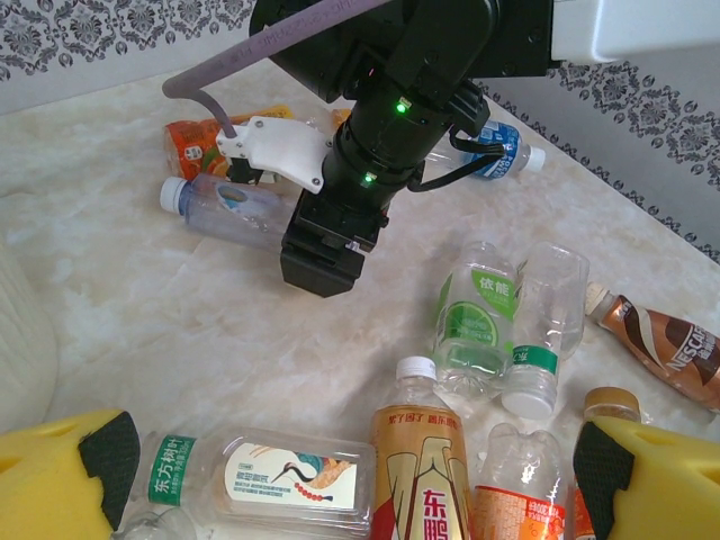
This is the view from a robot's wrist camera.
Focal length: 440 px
(1) Does the orange-labelled bottle at (198, 140) appear to the left or to the right of the brown coffee bottle at (663, 343) in the frame?
Solution: left
(2) Keeping the orange-labelled bottle at (198, 140) where it is, which way must the gold-and-red labelled bottle at (432, 473) be moved to reach it, right or left?
Solution: left
(3) Which vertical direction in the image should the gripper move in to avoid contact with the gold-and-red labelled bottle at (432, 473)?
Solution: up
(4) If the gold-and-red labelled bottle at (432, 473) were slid to the brown coffee bottle at (663, 343), which way would it move in the image, down or up?
Solution: up
(5) Picture-wise, does getting the gold-and-red labelled bottle at (432, 473) to the orange-labelled bottle at (198, 140) require moving it down or up?
Solution: up
(6) Seen from the camera, does the orange-labelled bottle at (198, 140) have to move closer or farther to get over to the gold-and-red labelled bottle at (432, 473)?
Solution: closer
